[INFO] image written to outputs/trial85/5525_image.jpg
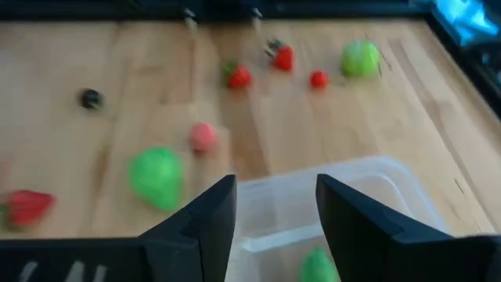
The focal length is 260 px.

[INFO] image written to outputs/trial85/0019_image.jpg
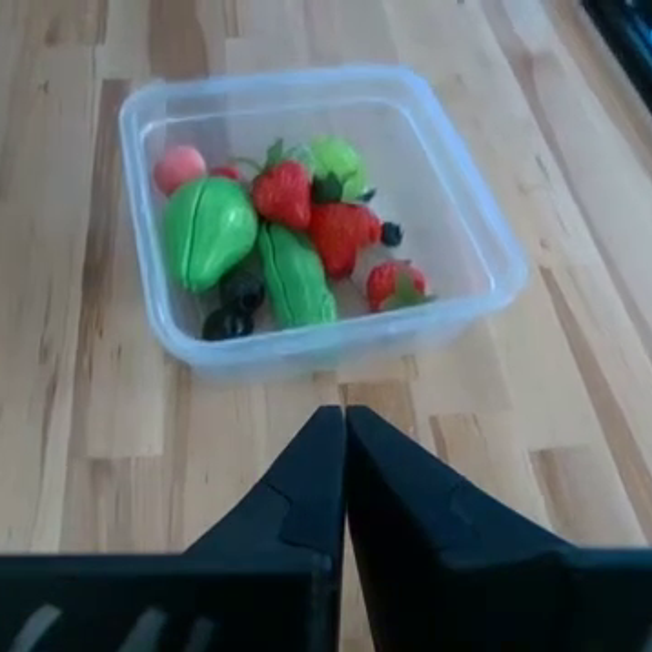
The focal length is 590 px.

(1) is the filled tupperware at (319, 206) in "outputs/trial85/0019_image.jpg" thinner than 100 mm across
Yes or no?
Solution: no
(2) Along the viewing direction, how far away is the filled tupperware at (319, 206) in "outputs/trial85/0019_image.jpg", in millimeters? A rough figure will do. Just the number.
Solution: 336
